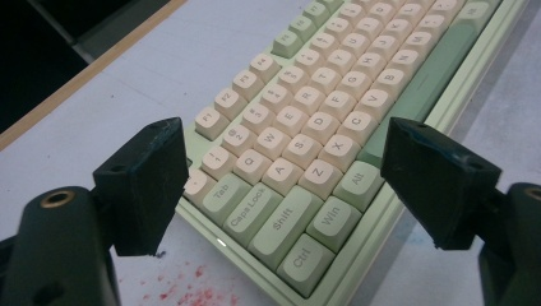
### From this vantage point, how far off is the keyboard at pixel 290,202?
about 14 centimeters

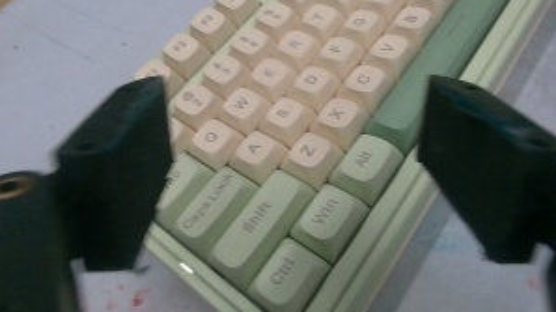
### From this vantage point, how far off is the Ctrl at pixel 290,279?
about 12 centimeters

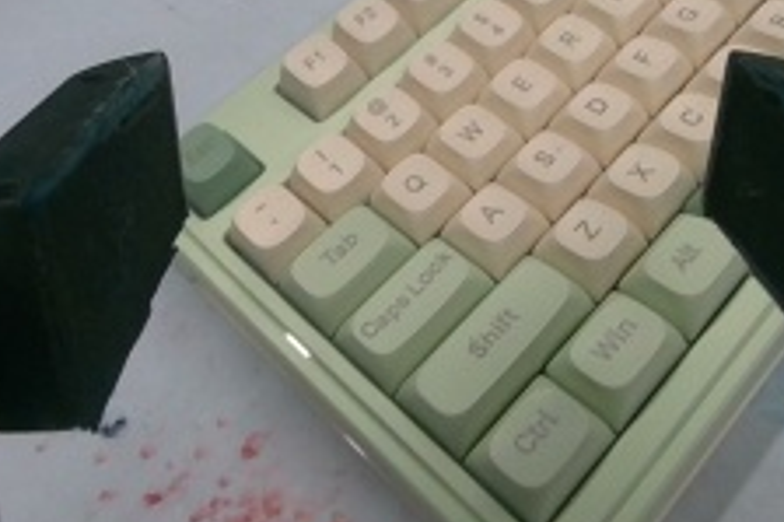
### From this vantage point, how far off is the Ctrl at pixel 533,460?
about 13 centimeters

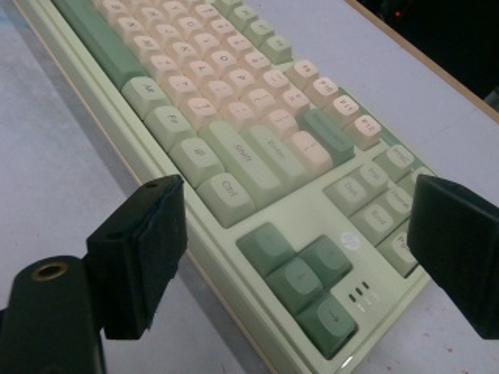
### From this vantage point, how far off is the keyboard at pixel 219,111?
about 18 centimeters

